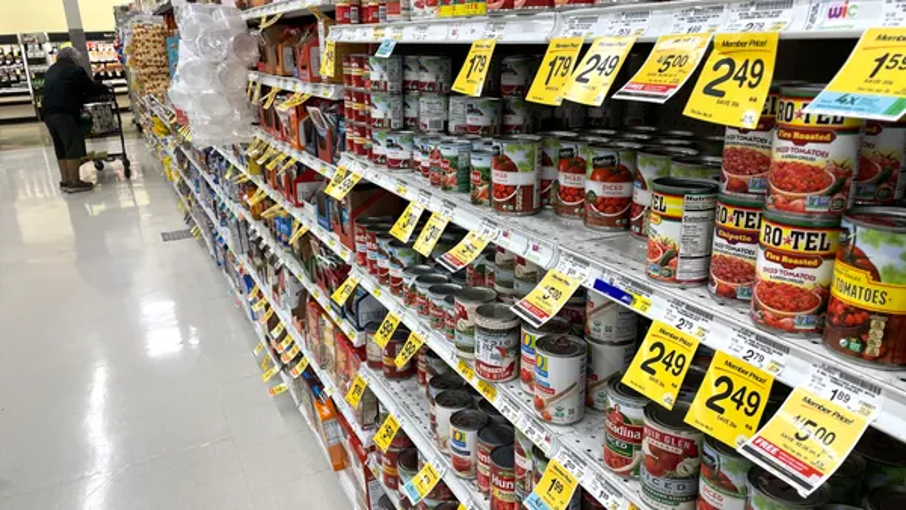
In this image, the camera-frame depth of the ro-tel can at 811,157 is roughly 74.5 cm.
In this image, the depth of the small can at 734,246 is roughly 83.2 cm.
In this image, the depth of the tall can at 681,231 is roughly 88.0 cm.
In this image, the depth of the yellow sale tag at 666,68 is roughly 80.4 cm.
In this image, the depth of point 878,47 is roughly 65.8 cm.
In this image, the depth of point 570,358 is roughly 107.5 cm.
